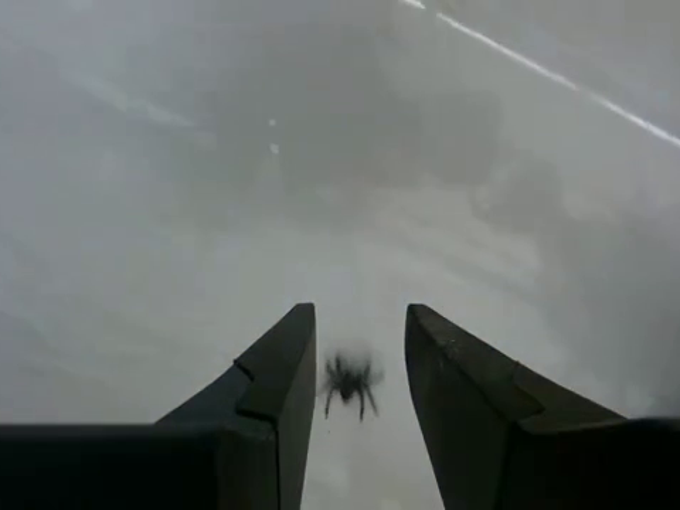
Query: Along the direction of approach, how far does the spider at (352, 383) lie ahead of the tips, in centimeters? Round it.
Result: 7cm.
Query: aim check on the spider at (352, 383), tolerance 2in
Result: No.
